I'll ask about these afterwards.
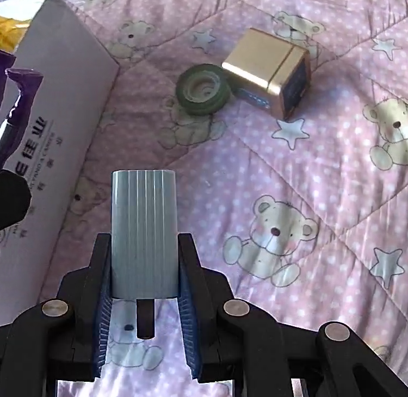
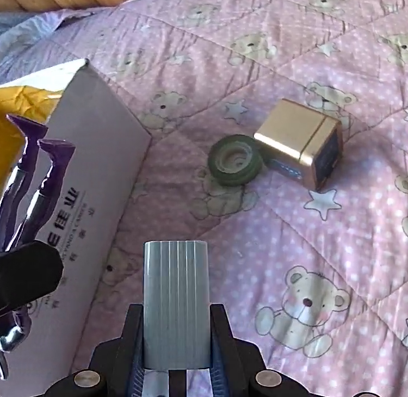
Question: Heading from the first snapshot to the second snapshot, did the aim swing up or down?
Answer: Up

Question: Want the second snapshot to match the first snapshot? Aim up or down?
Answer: Down

